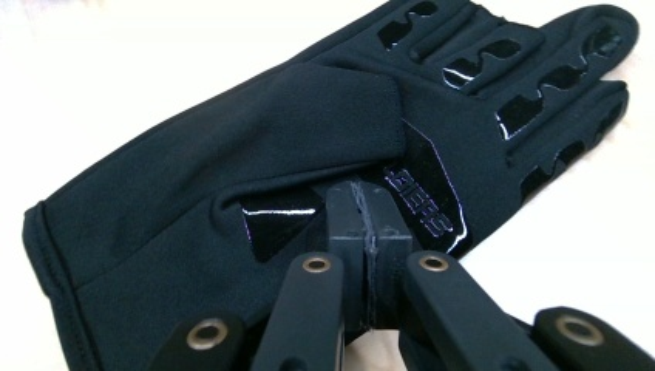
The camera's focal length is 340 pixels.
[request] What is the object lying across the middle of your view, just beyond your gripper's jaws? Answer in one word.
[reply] Glove
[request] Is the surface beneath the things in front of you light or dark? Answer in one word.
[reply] Light
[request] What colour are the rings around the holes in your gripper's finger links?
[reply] The rings are a brassy gold colour.
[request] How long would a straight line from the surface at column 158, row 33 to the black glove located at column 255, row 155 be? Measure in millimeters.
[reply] 102 millimeters
